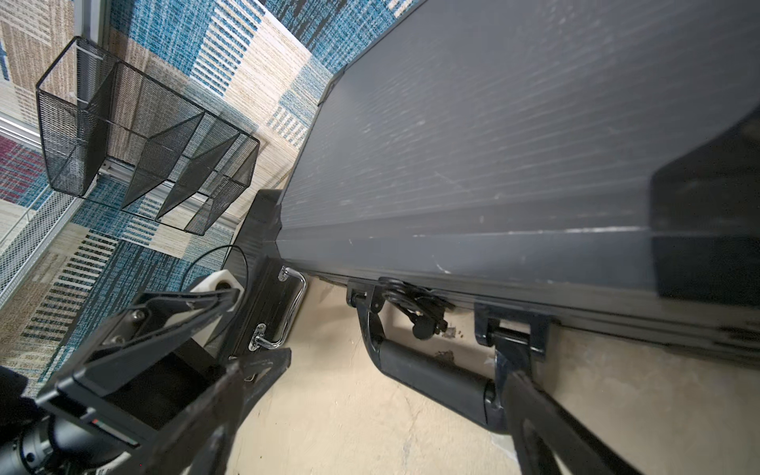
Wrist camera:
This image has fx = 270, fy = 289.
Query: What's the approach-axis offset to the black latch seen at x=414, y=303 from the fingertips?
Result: 6.7 cm
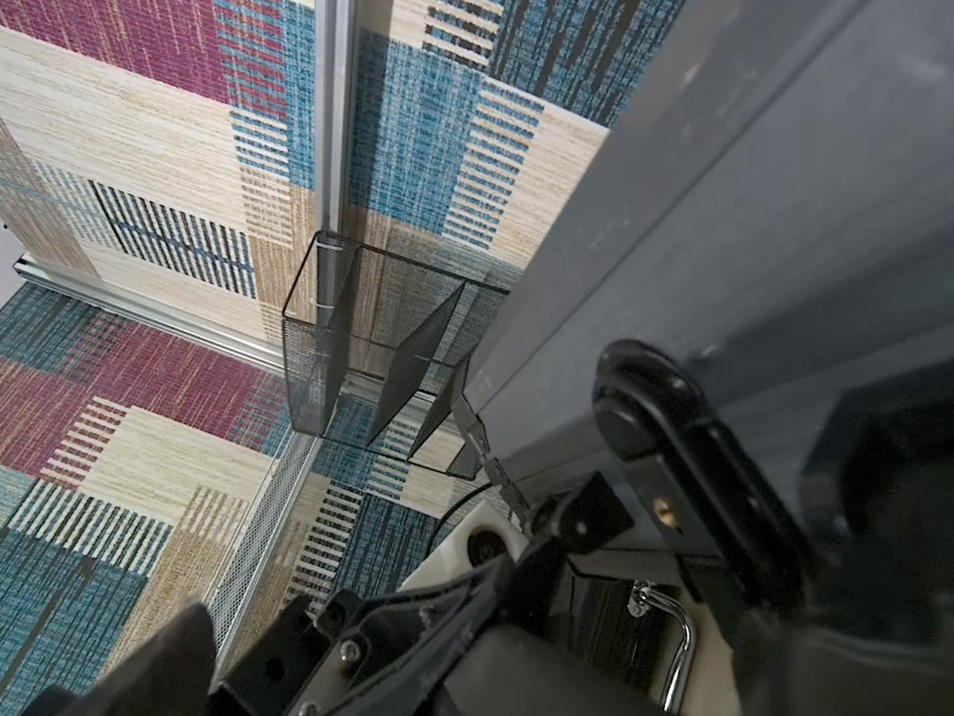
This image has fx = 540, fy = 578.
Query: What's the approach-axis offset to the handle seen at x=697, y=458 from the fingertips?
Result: 1.5 cm
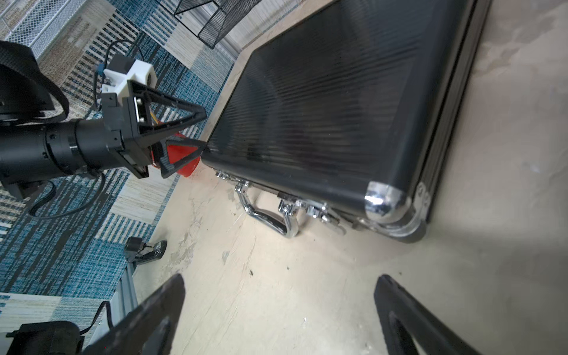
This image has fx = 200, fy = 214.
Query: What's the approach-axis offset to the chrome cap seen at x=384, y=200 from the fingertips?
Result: 1.9 cm
